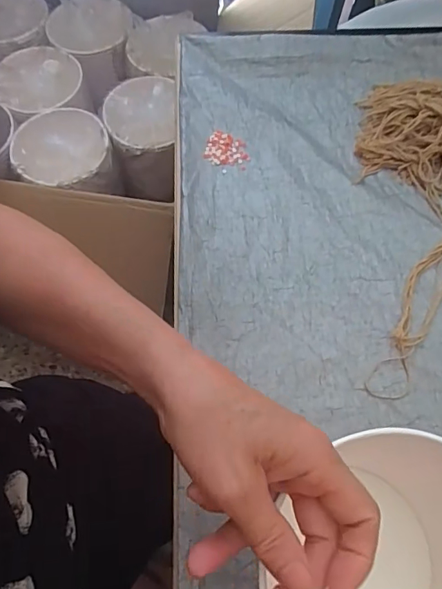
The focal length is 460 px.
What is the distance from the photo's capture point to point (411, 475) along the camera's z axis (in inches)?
15.16

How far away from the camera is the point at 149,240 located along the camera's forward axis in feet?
2.370

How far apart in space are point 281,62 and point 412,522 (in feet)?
1.702

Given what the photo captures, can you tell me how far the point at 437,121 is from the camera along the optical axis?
52.2cm

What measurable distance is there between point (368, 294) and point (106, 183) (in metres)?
0.489

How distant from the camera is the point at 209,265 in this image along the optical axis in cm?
47.6

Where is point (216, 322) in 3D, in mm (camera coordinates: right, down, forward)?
(-4, 26, 452)

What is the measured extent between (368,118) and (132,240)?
1.249ft

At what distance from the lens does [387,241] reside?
0.495 metres

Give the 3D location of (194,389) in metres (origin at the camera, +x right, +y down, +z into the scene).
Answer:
(-0.014, 0.051, 0.250)

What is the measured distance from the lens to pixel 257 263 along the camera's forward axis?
1.578ft

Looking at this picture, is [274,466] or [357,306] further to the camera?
[357,306]

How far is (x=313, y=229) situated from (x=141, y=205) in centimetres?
32.3

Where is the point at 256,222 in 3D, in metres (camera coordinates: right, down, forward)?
(0.038, -0.080, 0.499)

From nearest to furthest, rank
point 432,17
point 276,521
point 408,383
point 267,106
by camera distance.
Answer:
1. point 276,521
2. point 408,383
3. point 267,106
4. point 432,17

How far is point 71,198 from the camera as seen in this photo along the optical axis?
0.711 m

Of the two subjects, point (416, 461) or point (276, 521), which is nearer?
point (276, 521)

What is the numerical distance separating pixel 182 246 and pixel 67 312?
194 millimetres

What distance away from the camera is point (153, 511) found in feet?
1.908

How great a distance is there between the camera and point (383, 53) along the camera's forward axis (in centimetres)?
59.0

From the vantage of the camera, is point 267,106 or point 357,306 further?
point 267,106

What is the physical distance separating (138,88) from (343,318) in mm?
573

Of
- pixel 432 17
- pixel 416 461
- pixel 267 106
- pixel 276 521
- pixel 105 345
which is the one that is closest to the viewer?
pixel 276 521
